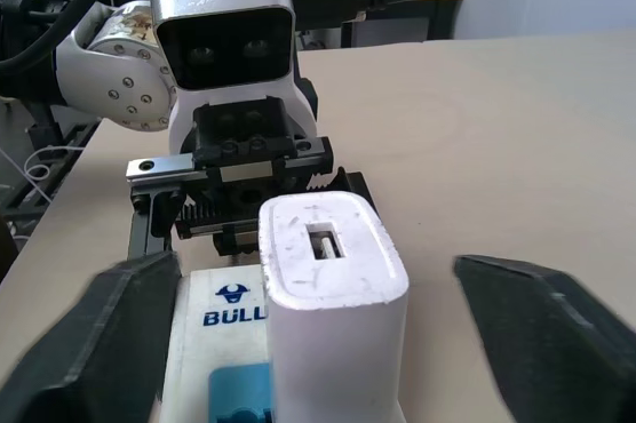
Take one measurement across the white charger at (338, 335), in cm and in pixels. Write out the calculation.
Physical span ≈ 2.4 cm
Edges: (267, 341), (404, 330)
Span in pixels = √((404 - 267)² + (341 - 330)²) = 137 px
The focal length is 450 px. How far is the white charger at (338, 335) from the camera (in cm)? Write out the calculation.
Depth = focal length × physical span / span in pixels = 450 × 2.4 / 137 = 7.9 cm
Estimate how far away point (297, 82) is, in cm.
19.9
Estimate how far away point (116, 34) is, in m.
0.23
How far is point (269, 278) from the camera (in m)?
0.08
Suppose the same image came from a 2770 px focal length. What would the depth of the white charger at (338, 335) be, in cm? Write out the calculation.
Depth = focal length × physical span / span in pixels = 2770 × 2.4 / 137 = 48.5 cm
